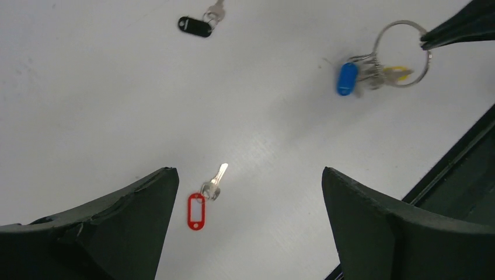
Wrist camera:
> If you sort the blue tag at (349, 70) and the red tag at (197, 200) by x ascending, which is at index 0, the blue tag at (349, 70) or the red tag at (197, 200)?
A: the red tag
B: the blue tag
A
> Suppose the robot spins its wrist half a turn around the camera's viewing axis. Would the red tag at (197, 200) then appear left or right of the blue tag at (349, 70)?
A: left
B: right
B
